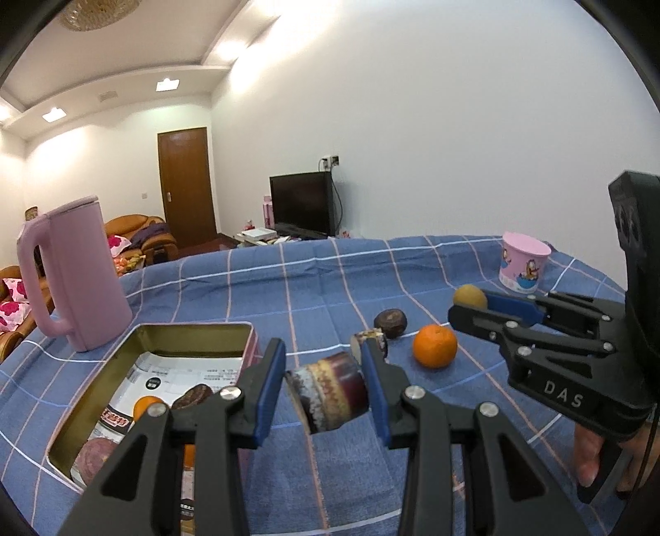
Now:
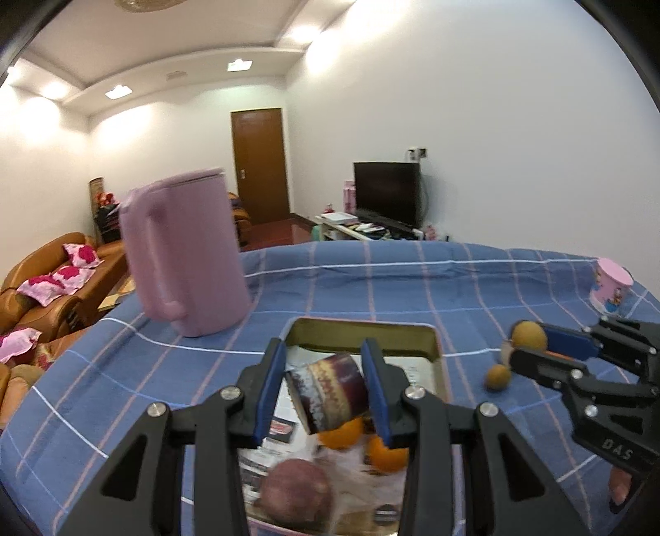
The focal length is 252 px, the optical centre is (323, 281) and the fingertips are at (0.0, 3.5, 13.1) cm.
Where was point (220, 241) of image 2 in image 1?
[98, 263]
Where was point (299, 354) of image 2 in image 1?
[150, 360]
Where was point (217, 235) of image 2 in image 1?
[95, 258]
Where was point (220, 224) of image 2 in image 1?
[97, 247]
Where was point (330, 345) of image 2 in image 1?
[181, 350]
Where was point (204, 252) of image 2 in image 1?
[82, 273]
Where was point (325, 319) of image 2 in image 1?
[161, 324]
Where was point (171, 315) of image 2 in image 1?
[60, 332]
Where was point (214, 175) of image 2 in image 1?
[90, 202]
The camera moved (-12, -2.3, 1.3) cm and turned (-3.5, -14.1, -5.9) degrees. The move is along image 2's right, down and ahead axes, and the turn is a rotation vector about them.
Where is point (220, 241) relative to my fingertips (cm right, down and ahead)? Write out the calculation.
Same point in image 1: (98, 263)
Lens distortion: too large to triangulate
Depth by eye ~ 30.5 cm
Right of the camera ~ -13.4 cm
Down from the camera ~ -5.3 cm
From the fingertips = (right, down, depth) - fingertips = (-13.4, -5.3, 30.5) - (0.0, 3.5, 13.1) = (-13.4, -8.8, 17.4) cm
Would the fingertips close on that exact spot? no
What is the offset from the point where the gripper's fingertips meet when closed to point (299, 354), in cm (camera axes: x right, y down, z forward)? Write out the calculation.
Same point in image 1: (150, 360)
Lens distortion: too large to triangulate
Depth by eye ~ 26.7 cm
Right of the camera ~ -2.6 cm
Down from the camera ~ 8.0 cm
From the fingertips = (right, down, depth) - fingertips = (-2.6, 8.0, 26.7) - (0.0, 3.5, 13.1) = (-2.6, 4.5, 13.6) cm
Would the fingertips close on that exact spot? no
